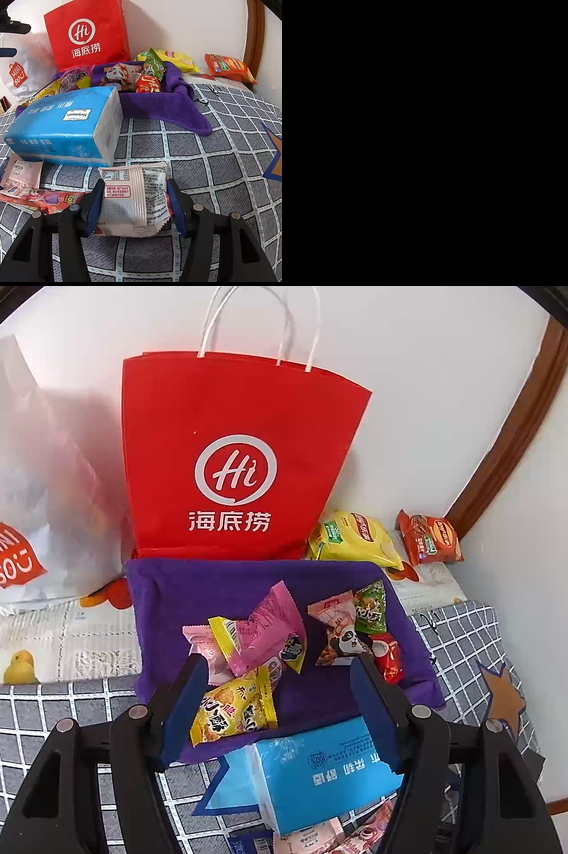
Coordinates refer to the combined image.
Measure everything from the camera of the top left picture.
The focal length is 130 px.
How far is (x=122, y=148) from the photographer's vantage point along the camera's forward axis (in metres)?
0.155

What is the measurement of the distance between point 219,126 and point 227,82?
0.850 feet

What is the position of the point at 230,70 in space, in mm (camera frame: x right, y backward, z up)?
(283, -310, 224)

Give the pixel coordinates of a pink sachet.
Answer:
(21,173)

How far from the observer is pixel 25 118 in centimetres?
12.1

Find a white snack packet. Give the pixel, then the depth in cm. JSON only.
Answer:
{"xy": [134, 195], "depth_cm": 9.4}

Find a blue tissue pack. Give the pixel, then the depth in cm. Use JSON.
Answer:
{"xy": [64, 128], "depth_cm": 10.1}

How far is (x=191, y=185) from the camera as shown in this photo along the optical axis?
0.117m

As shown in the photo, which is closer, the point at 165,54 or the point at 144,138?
the point at 144,138

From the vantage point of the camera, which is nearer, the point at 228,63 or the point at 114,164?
the point at 114,164

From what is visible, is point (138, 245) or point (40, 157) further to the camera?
point (40, 157)

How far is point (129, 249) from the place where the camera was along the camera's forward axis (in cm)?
7.8

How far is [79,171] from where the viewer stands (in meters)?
0.133

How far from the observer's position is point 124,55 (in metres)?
0.311

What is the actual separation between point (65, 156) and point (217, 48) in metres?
0.549

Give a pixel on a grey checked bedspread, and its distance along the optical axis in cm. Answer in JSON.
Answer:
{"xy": [209, 151], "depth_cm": 14.0}

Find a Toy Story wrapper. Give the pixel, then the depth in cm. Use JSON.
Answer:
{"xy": [40, 198], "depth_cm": 8.7}

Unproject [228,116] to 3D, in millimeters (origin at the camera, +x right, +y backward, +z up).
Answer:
(143, -181, 41)

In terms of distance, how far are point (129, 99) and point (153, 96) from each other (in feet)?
0.102

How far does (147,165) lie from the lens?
124mm

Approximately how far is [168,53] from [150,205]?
0.407m

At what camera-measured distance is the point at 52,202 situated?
87 mm
